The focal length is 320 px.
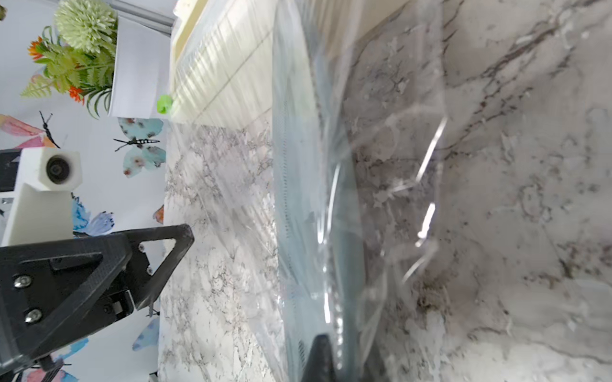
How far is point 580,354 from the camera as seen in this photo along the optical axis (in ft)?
0.35

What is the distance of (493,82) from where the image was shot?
13.3 centimetres

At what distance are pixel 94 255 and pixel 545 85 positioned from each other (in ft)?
0.85

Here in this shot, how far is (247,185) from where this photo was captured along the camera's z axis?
0.35m

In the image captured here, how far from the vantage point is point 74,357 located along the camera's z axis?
0.67 metres

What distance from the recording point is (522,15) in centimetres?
12.3

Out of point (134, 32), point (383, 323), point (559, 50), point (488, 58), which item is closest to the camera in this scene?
point (559, 50)

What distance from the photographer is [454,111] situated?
0.487 feet

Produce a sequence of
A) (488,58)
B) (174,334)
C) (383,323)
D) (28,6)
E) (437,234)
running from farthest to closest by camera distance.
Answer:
1. (28,6)
2. (174,334)
3. (383,323)
4. (437,234)
5. (488,58)

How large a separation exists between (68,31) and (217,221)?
0.28 meters

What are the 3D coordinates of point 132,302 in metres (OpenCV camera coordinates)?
(-0.134, 0.081, 0.270)

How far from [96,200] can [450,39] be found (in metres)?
0.76

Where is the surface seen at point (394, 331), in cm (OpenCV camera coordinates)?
(4.9, 7.2, 17.7)

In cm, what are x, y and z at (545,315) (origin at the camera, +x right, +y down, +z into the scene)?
(9.0, 4.4, 11.6)

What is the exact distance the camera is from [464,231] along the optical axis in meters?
0.14

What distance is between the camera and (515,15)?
0.12 m

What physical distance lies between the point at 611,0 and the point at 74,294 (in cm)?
29.1

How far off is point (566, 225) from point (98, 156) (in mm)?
811

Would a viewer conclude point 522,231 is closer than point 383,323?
Yes

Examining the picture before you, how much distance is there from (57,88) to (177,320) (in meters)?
0.36

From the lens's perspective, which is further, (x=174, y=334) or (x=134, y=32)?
(x=174, y=334)

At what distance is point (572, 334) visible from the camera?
10.9 cm

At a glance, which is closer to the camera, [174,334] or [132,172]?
[174,334]
